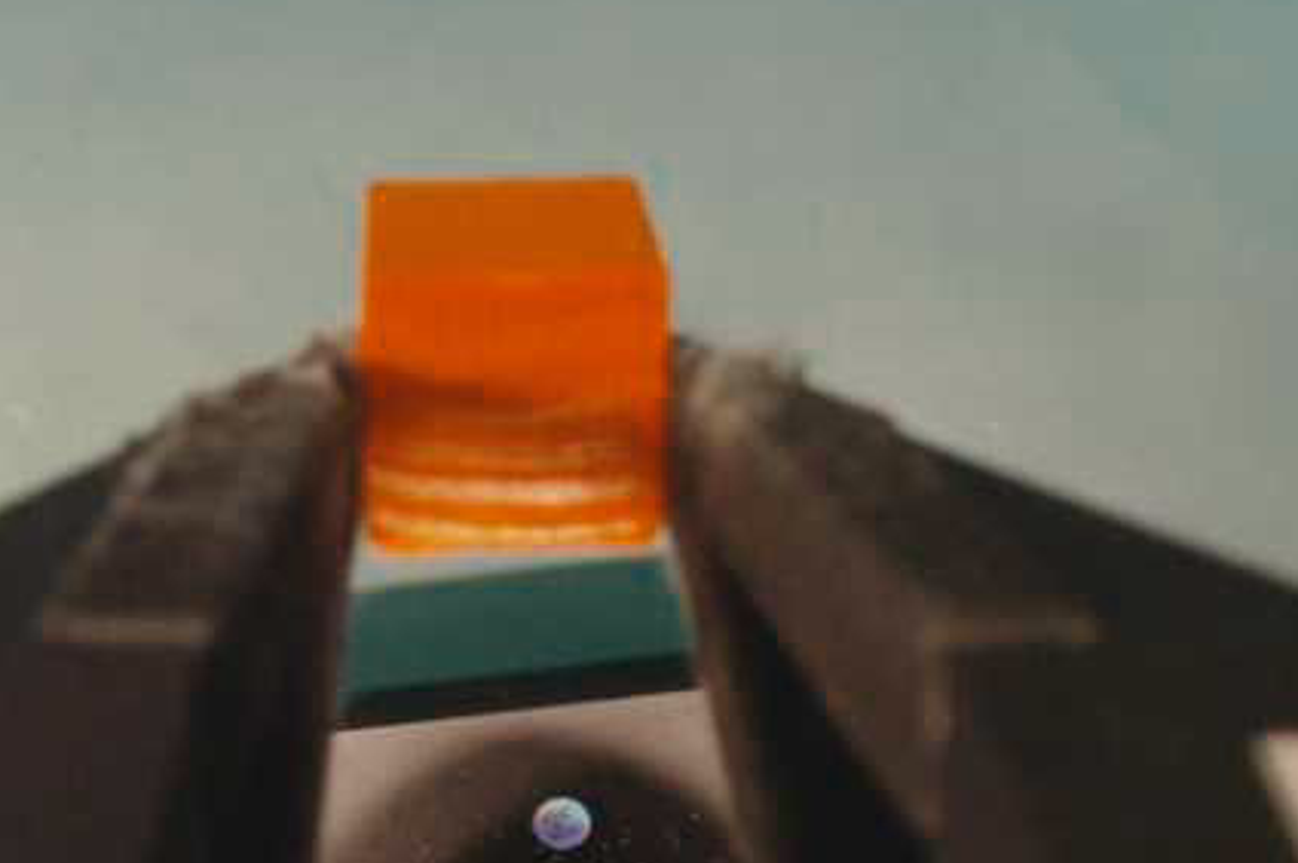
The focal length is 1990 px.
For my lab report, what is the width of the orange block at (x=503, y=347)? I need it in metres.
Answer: 0.022 m
